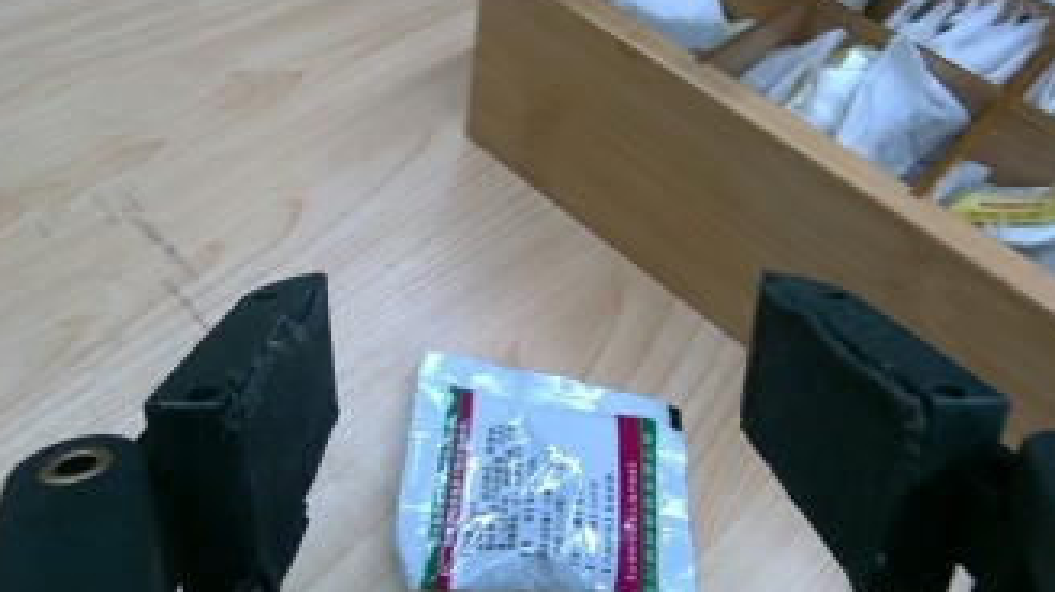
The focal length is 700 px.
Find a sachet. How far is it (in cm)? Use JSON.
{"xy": [551, 490], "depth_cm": 19.0}
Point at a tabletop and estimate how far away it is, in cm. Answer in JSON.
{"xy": [56, 149], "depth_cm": 25.6}
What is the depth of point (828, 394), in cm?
8.7
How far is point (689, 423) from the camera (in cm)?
21.9
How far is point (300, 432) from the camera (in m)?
0.09
